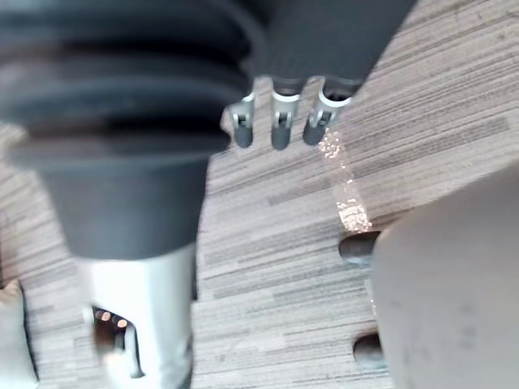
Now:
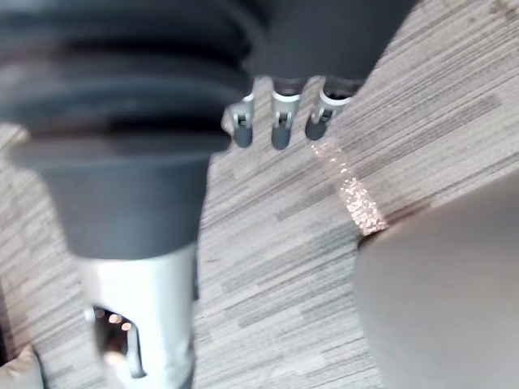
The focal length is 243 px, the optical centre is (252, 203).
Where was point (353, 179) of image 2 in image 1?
[348, 177]
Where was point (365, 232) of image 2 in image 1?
[348, 232]
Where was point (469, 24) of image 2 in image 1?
[497, 41]
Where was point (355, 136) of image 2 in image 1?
[359, 135]
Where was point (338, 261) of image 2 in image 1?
[317, 253]
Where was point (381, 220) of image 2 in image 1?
[366, 222]
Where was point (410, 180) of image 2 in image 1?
[403, 188]
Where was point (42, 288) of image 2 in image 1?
[36, 228]
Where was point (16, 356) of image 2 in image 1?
[3, 287]
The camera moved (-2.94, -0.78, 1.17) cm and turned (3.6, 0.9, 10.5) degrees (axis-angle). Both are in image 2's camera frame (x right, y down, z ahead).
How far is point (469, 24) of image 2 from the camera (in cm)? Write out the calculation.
In image 1: (497, 41)
Lens distortion: too large to triangulate
Depth ~ 51.4 cm
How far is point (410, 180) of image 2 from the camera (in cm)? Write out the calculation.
In image 1: (403, 188)
Lens distortion: small
With the camera's turn undone = (403, 188) rotated by (-3.6, -0.9, -10.5) degrees = (393, 177)
Disparity in x = 393 - 410 = -17 px
Pixels from centre = 393 - 252 = 141 px
Depth = (focal length * move right - pixels from centre * move ahead) / disparity = (243 * (-2.94) - 141 * 1.17) / (-17) = (-714.42 - 164.97) / (-17) = -879.39 / (-17) = 51.7 cm
